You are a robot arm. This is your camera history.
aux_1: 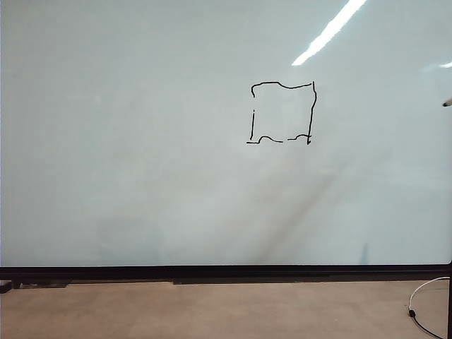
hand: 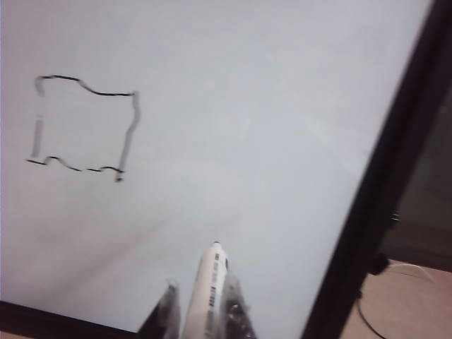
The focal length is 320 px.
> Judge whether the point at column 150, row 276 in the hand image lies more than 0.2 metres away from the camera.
yes
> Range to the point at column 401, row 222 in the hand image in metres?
2.037 metres
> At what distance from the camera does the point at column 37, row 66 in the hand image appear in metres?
0.306 metres
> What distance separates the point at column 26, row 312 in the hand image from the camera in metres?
0.390 metres
